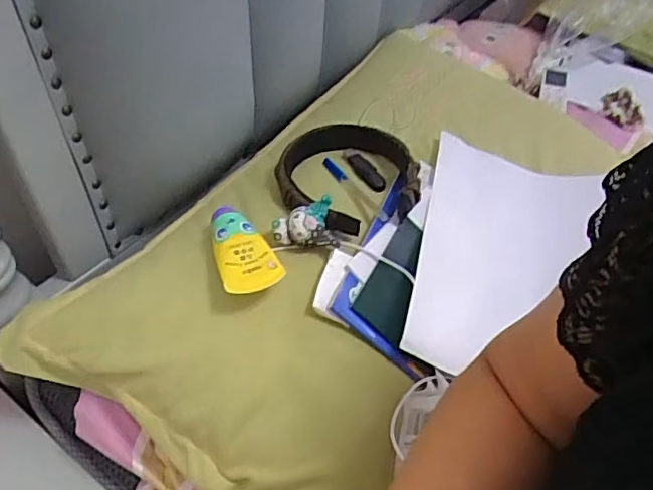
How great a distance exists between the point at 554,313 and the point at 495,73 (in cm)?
72.9

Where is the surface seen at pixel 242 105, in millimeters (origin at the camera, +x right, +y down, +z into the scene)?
(-125, -208, 873)

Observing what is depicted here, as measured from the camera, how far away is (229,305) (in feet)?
1.715

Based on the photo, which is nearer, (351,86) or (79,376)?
(79,376)

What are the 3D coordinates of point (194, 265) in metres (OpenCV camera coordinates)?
(-0.127, 0.020, 0.562)

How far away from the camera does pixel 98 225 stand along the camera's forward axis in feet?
2.224

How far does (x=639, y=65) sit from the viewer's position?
1.097 m

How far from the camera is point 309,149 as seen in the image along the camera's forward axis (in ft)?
2.147

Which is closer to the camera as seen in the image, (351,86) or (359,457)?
(359,457)

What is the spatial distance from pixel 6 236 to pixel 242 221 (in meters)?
0.278

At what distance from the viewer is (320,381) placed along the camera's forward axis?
50.8 centimetres

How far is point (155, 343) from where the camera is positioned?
507mm

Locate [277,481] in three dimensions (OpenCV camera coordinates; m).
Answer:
(-0.041, 0.198, 0.488)

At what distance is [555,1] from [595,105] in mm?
218

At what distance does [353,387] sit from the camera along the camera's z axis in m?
0.515

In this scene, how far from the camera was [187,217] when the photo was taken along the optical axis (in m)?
0.634

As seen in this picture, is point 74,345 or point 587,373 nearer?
point 587,373

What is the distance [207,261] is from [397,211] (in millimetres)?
193

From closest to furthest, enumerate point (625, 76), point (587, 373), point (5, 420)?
1. point (587, 373)
2. point (5, 420)
3. point (625, 76)

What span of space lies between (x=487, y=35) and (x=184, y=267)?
0.799 meters

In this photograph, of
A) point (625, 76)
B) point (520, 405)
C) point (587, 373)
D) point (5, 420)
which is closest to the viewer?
point (587, 373)

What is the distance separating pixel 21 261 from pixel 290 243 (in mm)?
327

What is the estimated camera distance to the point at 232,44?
699mm
